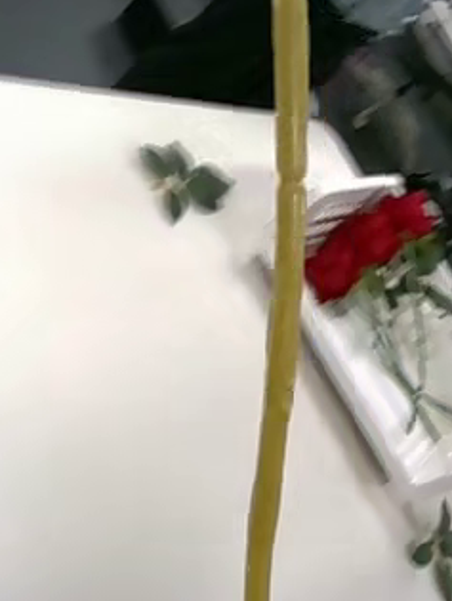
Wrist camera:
### i need the depth for pixel (164,27)
Approximately 241.9 cm.

### I need to know if pixel (382,579) is closer than 50 cm to the camera. Yes or no?
No

### Is it pixel (63,41) or pixel (216,357) that's farther from the camera?
It's pixel (63,41).

### How far does pixel (2,306) lie from the point of view of this shot?
Maybe 58.0 cm.

